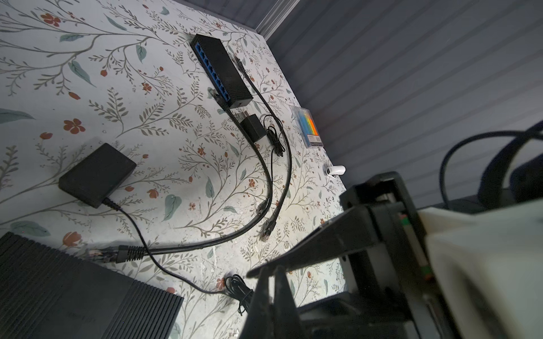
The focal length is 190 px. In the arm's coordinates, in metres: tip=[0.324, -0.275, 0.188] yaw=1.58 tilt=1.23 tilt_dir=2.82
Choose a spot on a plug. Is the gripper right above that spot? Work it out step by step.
Plug: at (101, 254)
Spot straight below the gripper: (164, 300)
Error right in the image ≈ -0.061 m
Error up in the image ≈ 0.032 m
Image right, in the arm's axes = (cos(yaw), sin(yaw)) = (cos(1.58), sin(1.58)) = (-0.009, 1.000)
Image up, in the arm's axes = (-sin(yaw), cos(yaw)) = (-1.000, -0.009)
Move = error right · image right + error up · image up = -0.061 · (-0.009, 1.000) + 0.032 · (-1.000, -0.009) = (-0.031, -0.061) m
New position = tip + move = (0.324, -0.275) + (-0.031, -0.061) = (0.293, -0.336) m
Length of the move = √((-0.031)² + (-0.061)²) = 0.068 m
Lined up (within 0.02 m)? 0.068 ≥ 0.02, so no
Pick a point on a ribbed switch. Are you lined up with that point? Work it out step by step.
Ribbed switch: at (73, 293)
Spot straight below the gripper: (164, 300)
Error right in the image ≈ -0.067 m
Error up in the image ≈ 0.002 m
Image right, in the arm's axes = (cos(yaw), sin(yaw)) = (cos(1.58), sin(1.58)) = (-0.009, 1.000)
Image up, in the arm's axes = (-sin(yaw), cos(yaw)) = (-1.000, -0.009)
Move = error right · image right + error up · image up = -0.067 · (-0.009, 1.000) + 0.002 · (-1.000, -0.009) = (-0.001, -0.067) m
New position = tip + move = (0.324, -0.275) + (-0.001, -0.067) = (0.323, -0.342) m
Length of the move = √((-0.001)² + (-0.067)²) = 0.067 m
Lined up (within 0.02 m)? 0.067 ≥ 0.02, so no
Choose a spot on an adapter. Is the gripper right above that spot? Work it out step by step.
Adapter: at (96, 173)
Spot straight below the gripper: (164, 300)
Error right in the image ≈ -0.092 m
Error up in the image ≈ 0.091 m
Image right, in the arm's axes = (cos(yaw), sin(yaw)) = (cos(1.58), sin(1.58)) = (-0.009, 1.000)
Image up, in the arm's axes = (-sin(yaw), cos(yaw)) = (-1.000, -0.009)
Move = error right · image right + error up · image up = -0.092 · (-0.009, 1.000) + 0.091 · (-1.000, -0.009) = (-0.090, -0.093) m
New position = tip + move = (0.324, -0.275) + (-0.090, -0.093) = (0.234, -0.368) m
Length of the move = √((-0.090)² + (-0.093)²) = 0.129 m
Lined up (within 0.02 m)? 0.129 ≥ 0.02, so no
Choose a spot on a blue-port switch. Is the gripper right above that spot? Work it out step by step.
Blue-port switch: at (222, 73)
Spot straight below the gripper: (164, 300)
Error right in the image ≈ -0.007 m, after correcting for the viewing angle (in raw pixels, the point is right of the landing spot)
Error up in the image ≈ 0.357 m
Image right, in the arm's axes = (cos(yaw), sin(yaw)) = (cos(1.58), sin(1.58)) = (-0.009, 1.000)
Image up, in the arm's axes = (-sin(yaw), cos(yaw)) = (-1.000, -0.009)
Move = error right · image right + error up · image up = -0.007 · (-0.009, 1.000) + 0.357 · (-1.000, -0.009) = (-0.357, -0.010) m
New position = tip + move = (0.324, -0.275) + (-0.357, -0.010) = (-0.033, -0.285) m
Length of the move = √((-0.357)² + (-0.010)²) = 0.357 m
Lined up (within 0.02 m)? 0.357 ≥ 0.02, so no
